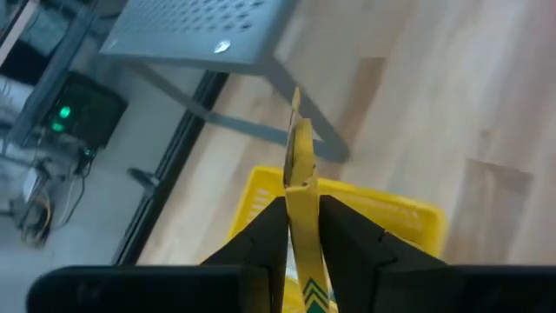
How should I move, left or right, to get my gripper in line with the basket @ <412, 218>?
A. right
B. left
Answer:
A
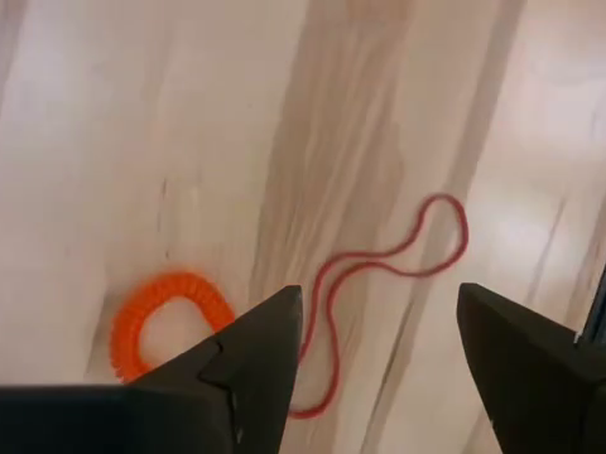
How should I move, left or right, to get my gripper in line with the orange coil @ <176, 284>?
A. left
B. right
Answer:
A
